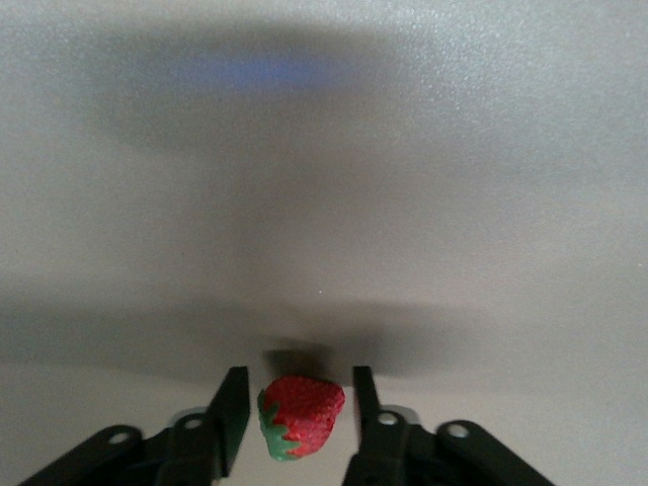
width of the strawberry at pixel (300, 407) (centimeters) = 2.9
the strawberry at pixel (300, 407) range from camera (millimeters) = 144
